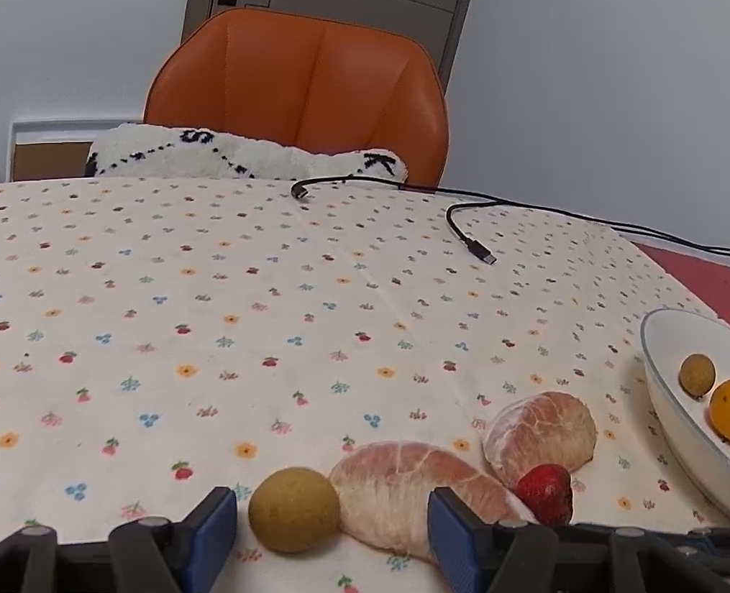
Along the viewing direction, how far away is the longan near (293, 508) (centimetres)? A rough figure will do. Format: JSON
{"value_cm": 15}
Along the viewing direction, how far away is the point at (80, 100) (centimetres)? A rough figure will do. Format: JSON
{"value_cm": 136}
Along the viewing direction, how far away is the point at (509, 107) (centimetres)? A rough figure will do. Format: JSON
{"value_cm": 149}
Along the viewing direction, how far away is the point at (486, 445) (centimetres)? A rough figure will do. Format: JSON
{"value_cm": 20}
Along the viewing direction, how far away is the point at (608, 212) (centimetres)? A rough figure will do. Format: JSON
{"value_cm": 118}
Along the viewing direction, how far away is the point at (493, 61) (centimetres)? A rough figure will do. Format: JSON
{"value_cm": 155}
Which is more close to camera, the point at (16, 37) or the point at (44, 405)? Format: JSON
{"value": "point at (44, 405)"}
